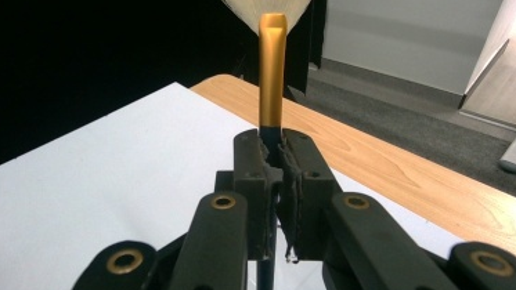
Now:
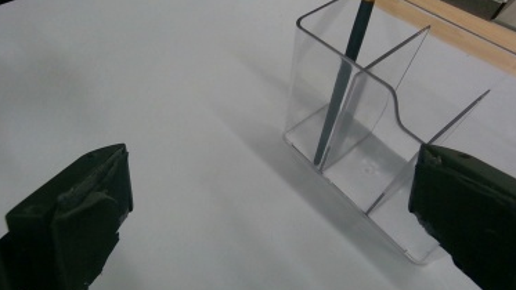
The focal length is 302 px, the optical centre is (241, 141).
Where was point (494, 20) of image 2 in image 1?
[461, 109]
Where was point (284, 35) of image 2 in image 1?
hidden
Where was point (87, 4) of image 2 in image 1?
[34, 183]
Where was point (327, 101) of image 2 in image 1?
out of view
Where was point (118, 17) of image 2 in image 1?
[61, 197]
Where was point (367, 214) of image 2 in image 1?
out of view
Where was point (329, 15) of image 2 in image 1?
hidden
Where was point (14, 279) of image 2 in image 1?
on the gripper
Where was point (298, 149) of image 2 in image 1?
out of view
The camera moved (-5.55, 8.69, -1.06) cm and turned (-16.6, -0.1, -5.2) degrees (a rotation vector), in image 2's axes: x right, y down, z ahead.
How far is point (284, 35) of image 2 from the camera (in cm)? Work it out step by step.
Match in image 1: hidden, so can't triangulate
Estimated depth ≈ 30.6 cm
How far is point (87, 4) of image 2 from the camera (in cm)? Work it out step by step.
Match in image 1: (34, 183)
Lens distortion: small
Without the rotation = (34, 183) rotated by (16.6, 0.1, 5.2) degrees = (34, 76)
Disparity in y = 76 - 4 = 72 px
Pixels from centre = 76 - 141 = -65 px
Depth = (focal length · move down - pixels from centre · move ahead) / disparity = (302 · 8.69 - (-65) · (-1.06)) / 72 = (2624.38 - 68.9) / 72 = 2555.48 / 72 = 35.5 cm
